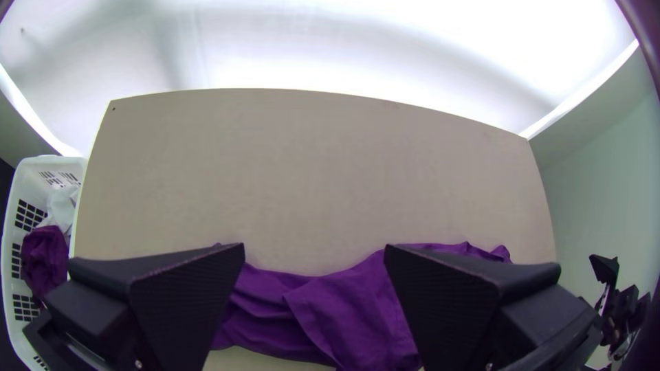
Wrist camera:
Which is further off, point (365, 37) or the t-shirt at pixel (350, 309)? Point (365, 37)
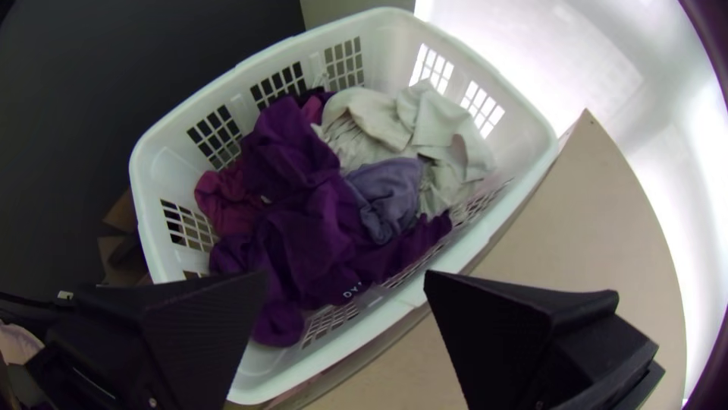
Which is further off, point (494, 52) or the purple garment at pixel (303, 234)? Point (494, 52)
